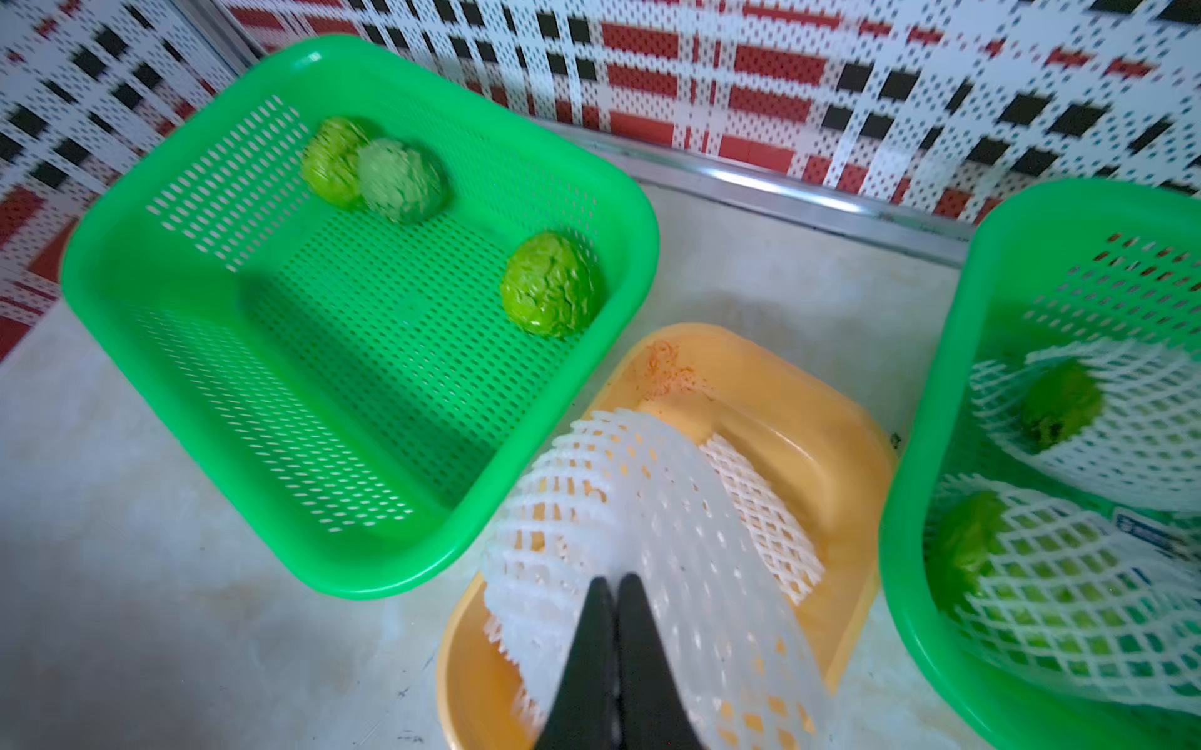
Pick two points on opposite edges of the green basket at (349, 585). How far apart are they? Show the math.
True size ~ 27.2 cm
Edge pixels: (192, 457), (550, 132)
Size in the image = sqrt((550 - 192)**2 + (457 - 132)**2) = 484 px
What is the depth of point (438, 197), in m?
0.36
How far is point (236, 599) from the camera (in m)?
0.29
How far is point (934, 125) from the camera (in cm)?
31.8
